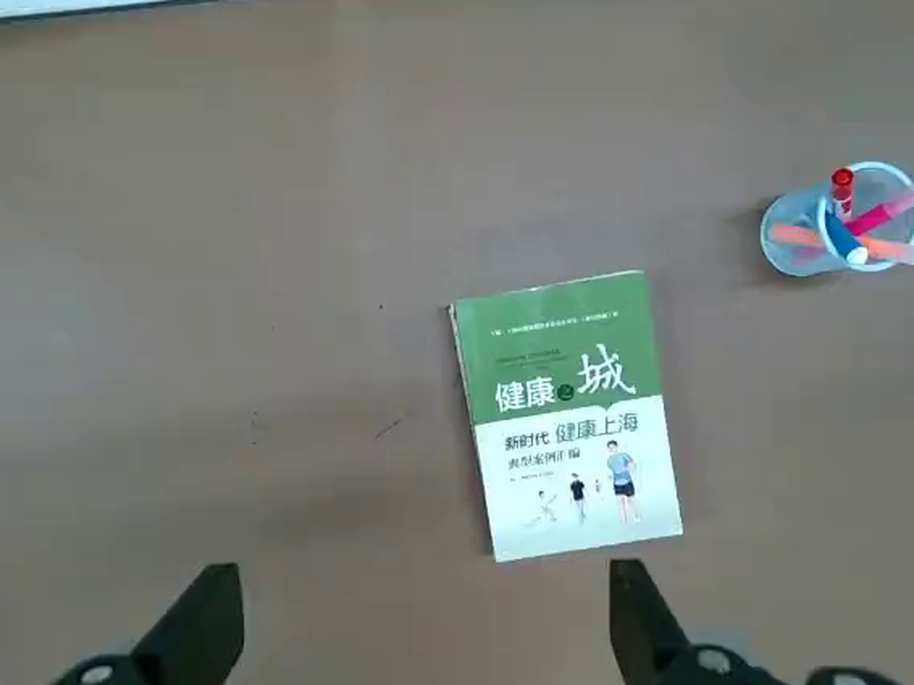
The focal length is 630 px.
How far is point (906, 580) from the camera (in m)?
0.618
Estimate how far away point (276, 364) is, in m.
0.593
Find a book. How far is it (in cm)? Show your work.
Position in the image: (557, 359)
Edge pixels: (546, 286), (589, 546)
Apparent span = √((589 − 546)² + (546 − 286)²) = 264 px
Actual span ≈ 23.8 cm
Distance from the camera = focal length × actual span ÷ apparent span = 630 × 23.8 ÷ 264 = 56.8 cm
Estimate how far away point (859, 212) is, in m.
0.552
